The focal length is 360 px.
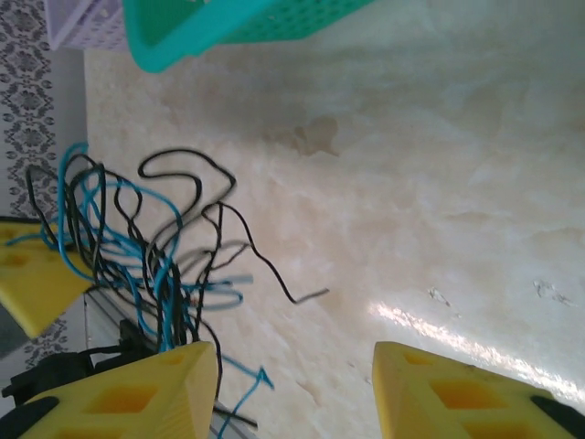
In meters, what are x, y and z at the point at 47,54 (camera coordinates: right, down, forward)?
(-0.408, -0.281, 0.591)

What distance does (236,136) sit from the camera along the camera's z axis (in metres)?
0.31

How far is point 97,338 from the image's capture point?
2.212ft

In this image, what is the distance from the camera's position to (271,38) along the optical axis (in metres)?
0.22

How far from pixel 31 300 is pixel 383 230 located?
0.600ft

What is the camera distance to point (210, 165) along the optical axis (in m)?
0.34

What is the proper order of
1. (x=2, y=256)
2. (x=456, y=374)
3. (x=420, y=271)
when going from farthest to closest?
(x=420, y=271)
(x=2, y=256)
(x=456, y=374)

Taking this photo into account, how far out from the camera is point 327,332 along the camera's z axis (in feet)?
0.85

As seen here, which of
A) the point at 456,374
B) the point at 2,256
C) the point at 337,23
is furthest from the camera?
the point at 337,23

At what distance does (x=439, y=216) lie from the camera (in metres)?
0.19

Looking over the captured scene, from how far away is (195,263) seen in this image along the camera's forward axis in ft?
1.25

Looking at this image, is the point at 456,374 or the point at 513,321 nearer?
the point at 456,374

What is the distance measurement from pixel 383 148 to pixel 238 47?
0.548 feet

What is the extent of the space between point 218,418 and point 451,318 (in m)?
0.30

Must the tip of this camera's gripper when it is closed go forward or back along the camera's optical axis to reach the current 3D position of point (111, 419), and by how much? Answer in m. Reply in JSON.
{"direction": "back", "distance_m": 0.034}

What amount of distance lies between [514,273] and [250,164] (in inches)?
8.11

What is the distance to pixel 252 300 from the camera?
31.8 cm

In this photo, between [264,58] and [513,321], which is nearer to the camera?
[513,321]

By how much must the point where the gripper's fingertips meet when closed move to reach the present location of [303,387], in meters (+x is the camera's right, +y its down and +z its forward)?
(0.008, 0.094, 0.190)

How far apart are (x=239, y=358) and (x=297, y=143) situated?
8.33 inches

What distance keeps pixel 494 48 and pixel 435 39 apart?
1.19 inches

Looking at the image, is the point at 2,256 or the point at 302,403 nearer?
the point at 2,256

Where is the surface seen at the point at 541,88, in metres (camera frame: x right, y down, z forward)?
(0.109, -0.059, 0.155)

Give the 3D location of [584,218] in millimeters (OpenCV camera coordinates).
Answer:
(123, -2, 149)

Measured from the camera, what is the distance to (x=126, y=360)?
0.47 metres

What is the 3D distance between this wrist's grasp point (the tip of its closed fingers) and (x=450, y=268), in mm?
130

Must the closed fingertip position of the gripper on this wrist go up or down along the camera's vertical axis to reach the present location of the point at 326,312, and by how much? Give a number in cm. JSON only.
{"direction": "down", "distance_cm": 2.8}
